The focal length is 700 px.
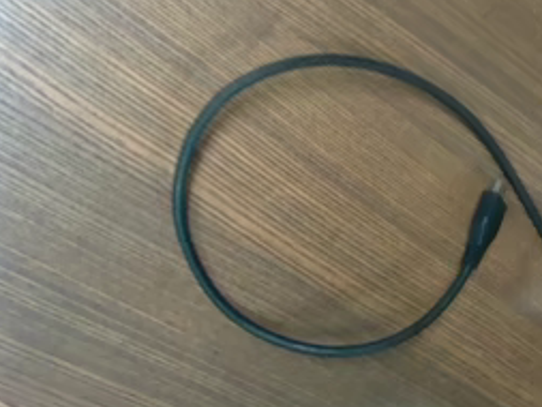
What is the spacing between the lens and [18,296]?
1.112 ft

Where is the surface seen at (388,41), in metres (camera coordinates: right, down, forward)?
(0.063, -0.086, 0.365)

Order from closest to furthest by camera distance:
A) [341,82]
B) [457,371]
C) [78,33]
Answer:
1. [78,33]
2. [341,82]
3. [457,371]

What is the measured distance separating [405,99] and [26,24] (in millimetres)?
184

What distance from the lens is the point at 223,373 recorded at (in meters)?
0.36

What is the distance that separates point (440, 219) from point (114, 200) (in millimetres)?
169

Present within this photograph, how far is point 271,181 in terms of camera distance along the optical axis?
35.8 cm

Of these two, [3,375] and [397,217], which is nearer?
[3,375]

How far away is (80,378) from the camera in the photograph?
1.139 ft

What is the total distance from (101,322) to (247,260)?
0.243 ft

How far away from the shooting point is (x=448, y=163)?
0.38 m

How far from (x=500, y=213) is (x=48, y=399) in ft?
0.82

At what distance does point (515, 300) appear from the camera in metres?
0.39

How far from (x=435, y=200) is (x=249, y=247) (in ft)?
0.35

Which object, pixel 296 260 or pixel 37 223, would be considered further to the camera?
pixel 296 260

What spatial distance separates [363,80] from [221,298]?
133 mm

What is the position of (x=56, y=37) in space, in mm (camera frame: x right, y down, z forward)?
(-93, -74, 334)

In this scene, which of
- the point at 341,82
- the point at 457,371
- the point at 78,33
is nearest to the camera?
the point at 78,33

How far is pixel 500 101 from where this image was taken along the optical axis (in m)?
0.38

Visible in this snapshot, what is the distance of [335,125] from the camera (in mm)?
362

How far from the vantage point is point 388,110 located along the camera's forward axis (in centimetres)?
36.8

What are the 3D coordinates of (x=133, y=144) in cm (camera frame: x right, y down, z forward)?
(-6.2, -2.7, 34.4)
